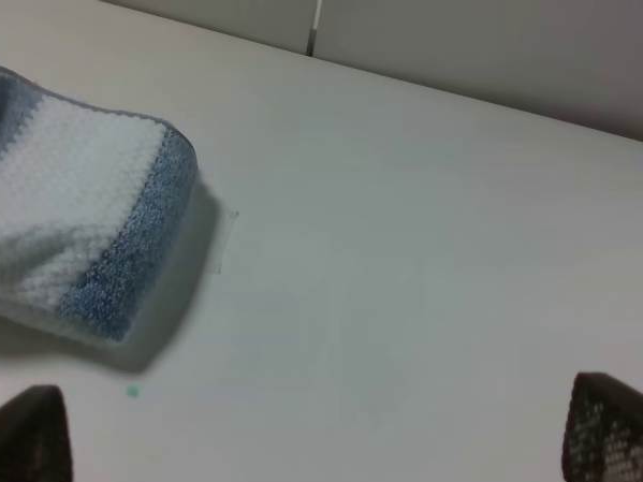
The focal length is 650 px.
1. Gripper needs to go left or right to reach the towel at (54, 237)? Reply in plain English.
The towel at (54, 237) is positioned to the gripper's left.
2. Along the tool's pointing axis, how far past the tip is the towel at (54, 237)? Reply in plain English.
The approach depth from the fingertips to the towel at (54, 237) is about 10.4 in.
